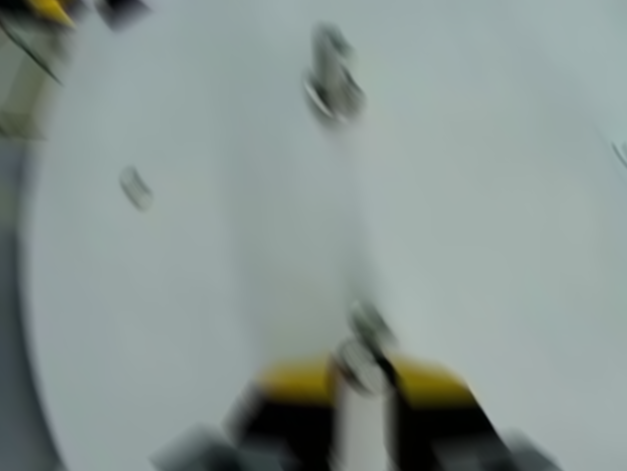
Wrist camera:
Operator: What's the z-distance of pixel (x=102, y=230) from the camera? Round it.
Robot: 22 centimeters
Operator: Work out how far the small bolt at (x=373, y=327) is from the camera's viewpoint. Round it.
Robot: 19 centimeters
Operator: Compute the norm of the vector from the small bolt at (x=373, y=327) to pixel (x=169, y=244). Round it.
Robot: 15 centimeters
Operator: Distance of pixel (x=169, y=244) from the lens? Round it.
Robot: 22 centimeters
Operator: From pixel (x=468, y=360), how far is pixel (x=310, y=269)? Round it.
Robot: 12 centimeters
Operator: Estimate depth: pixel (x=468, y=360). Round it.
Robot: 18 centimeters
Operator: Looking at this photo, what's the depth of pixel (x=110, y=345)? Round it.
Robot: 20 centimeters
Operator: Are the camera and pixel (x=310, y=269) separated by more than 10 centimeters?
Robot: yes
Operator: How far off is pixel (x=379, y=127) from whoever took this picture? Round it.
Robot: 23 centimeters
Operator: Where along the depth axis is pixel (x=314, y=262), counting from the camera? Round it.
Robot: 21 centimeters
